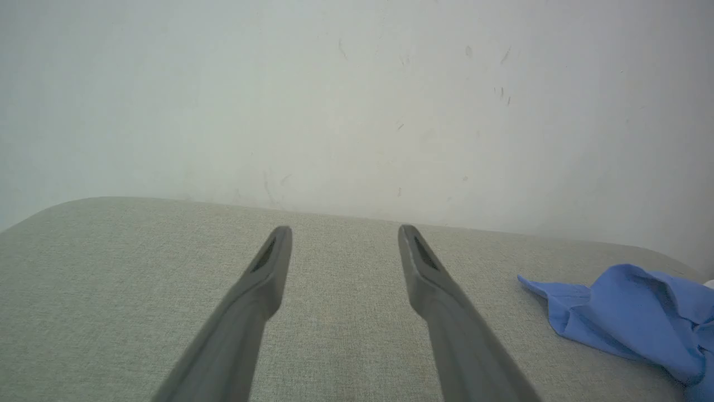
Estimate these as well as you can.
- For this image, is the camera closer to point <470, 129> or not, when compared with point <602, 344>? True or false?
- False.
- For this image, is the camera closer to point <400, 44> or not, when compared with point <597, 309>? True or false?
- False.
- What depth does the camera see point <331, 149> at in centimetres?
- 51.2 cm.
